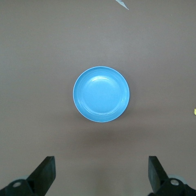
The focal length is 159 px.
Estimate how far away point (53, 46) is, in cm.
54.9
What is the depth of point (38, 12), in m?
0.532
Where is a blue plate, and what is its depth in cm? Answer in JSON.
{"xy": [101, 94], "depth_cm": 57.2}
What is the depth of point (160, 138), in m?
0.604
